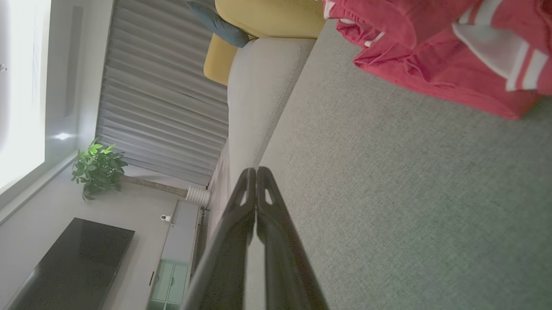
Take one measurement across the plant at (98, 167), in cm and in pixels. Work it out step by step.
Real span ≈ 75.5 cm
Edge pixels: (90, 199), (104, 147)
Span in the image = √((104 − 90)² + (199 − 147)²) = 54 px
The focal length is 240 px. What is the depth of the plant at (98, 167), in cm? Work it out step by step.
Depth = focal length × real span ÷ span in the image = 240 × 75.5 ÷ 54 = 335.6 cm
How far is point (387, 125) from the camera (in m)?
0.184
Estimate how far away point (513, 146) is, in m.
0.110
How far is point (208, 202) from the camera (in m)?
3.739
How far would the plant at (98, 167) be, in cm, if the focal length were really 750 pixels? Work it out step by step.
Depth = focal length × real span ÷ span in the image = 750 × 75.5 ÷ 54 = 1048.6 cm
